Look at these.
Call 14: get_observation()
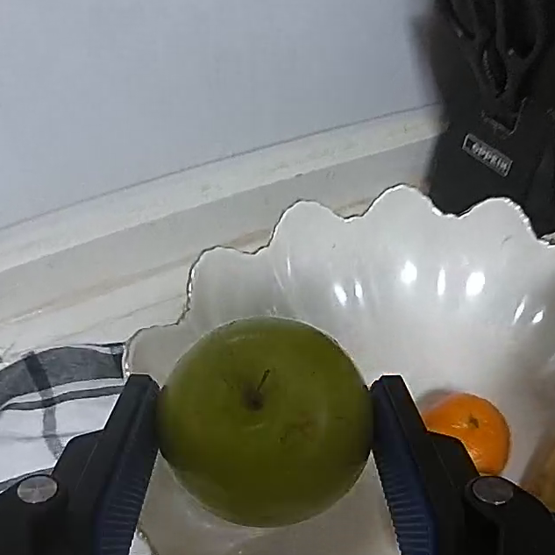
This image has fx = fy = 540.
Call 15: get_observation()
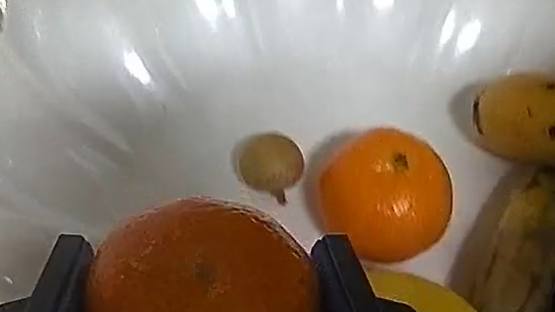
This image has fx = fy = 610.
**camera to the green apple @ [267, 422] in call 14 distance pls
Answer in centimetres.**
10.0 centimeters.

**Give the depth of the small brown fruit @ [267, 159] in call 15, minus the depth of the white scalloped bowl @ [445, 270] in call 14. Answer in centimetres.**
-8.5 centimeters.

